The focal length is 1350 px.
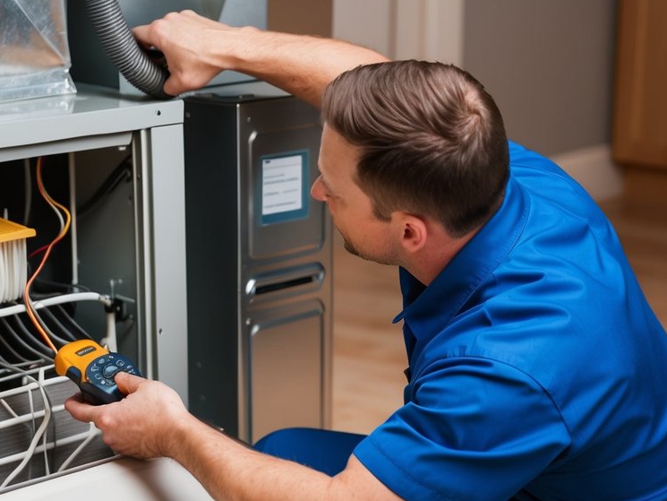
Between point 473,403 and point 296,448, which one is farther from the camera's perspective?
point 296,448

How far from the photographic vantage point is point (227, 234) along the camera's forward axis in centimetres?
177

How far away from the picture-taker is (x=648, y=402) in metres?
1.33

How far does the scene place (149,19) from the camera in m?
1.69

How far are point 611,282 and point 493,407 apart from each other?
0.74 feet

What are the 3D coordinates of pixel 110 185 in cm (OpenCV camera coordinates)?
(-27, -8, 165)

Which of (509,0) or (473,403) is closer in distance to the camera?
(473,403)

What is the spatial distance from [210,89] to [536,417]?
79 centimetres

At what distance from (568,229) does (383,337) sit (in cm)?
172

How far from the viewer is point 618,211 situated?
4096 millimetres

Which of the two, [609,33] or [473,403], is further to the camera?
[609,33]

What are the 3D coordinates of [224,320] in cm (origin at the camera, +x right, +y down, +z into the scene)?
(-15, 9, 180)

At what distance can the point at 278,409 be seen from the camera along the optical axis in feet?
6.17

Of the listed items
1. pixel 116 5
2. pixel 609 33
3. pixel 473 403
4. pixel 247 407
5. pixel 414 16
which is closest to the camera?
pixel 473 403

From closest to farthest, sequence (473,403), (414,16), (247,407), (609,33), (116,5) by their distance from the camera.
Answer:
(473,403) < (116,5) < (247,407) < (414,16) < (609,33)

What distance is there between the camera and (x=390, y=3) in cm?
360

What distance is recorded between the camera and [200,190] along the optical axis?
179 centimetres

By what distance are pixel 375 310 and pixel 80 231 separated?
5.35 feet

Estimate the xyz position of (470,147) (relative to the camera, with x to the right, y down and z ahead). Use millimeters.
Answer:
(127, -95, 1262)

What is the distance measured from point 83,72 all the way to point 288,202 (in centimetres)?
32

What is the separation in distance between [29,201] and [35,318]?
0.26 metres

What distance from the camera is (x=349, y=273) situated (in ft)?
11.7

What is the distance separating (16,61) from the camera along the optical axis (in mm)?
1494
